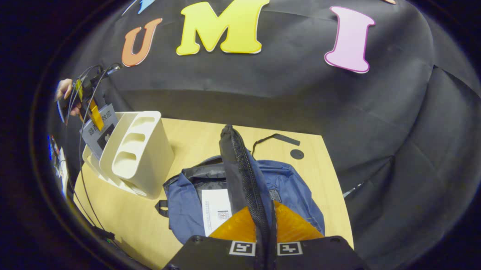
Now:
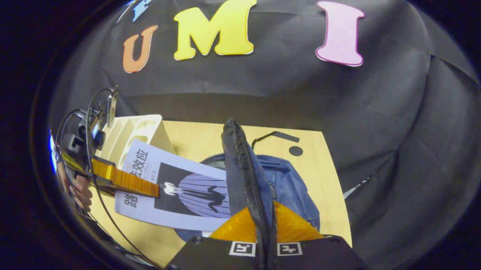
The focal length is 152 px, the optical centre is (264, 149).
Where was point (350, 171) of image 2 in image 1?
[348, 175]
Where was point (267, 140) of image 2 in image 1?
[268, 142]
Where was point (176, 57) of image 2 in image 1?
[178, 52]
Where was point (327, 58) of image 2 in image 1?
[335, 63]
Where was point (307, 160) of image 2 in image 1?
[308, 164]
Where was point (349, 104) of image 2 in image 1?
[351, 109]
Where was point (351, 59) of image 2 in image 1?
[358, 66]
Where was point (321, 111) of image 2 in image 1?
[323, 115]
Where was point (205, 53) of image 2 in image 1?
[209, 49]
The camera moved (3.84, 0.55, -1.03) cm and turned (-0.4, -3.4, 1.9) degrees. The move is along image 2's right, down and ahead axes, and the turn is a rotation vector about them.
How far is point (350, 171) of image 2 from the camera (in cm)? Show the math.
Match in image 1: (348, 175)
Lens distortion: too large to triangulate
Depth ≈ 78.0 cm
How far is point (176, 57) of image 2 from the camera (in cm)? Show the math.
Match in image 1: (178, 52)
Lens distortion: too large to triangulate
Depth ≈ 46.2 cm
